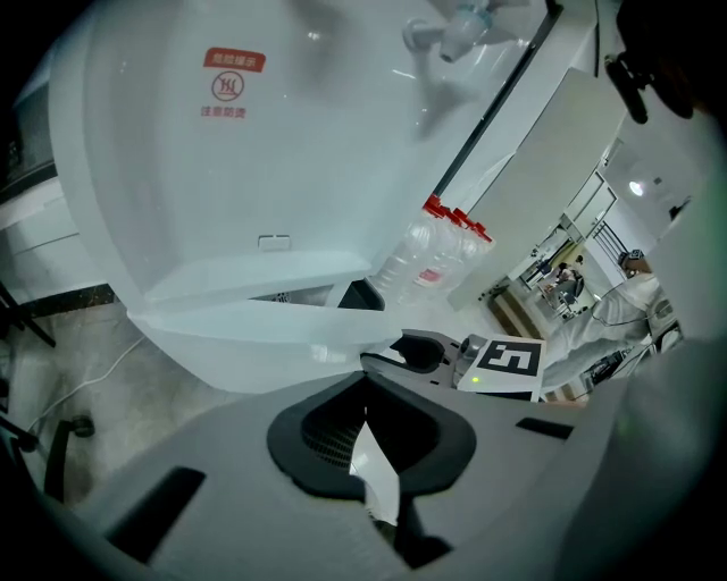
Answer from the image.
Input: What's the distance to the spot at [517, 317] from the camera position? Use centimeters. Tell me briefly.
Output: Around 139.8 centimeters.
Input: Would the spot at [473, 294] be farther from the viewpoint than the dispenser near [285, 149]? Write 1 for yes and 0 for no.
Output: 1
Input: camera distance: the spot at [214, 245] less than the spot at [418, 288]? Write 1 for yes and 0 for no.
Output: 1
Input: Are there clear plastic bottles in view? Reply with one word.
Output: Yes
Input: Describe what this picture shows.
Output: A fisheye view from a gripper shows a large white appliance with a tap and a red warning label, clear bottles with red caps beside it, and a person in light clothing in the background.
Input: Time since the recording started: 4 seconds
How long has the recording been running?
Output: The recording has been running for 4 seconds.
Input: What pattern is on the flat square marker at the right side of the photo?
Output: It has a blocky black and white pattern, like a printed tracking tag.
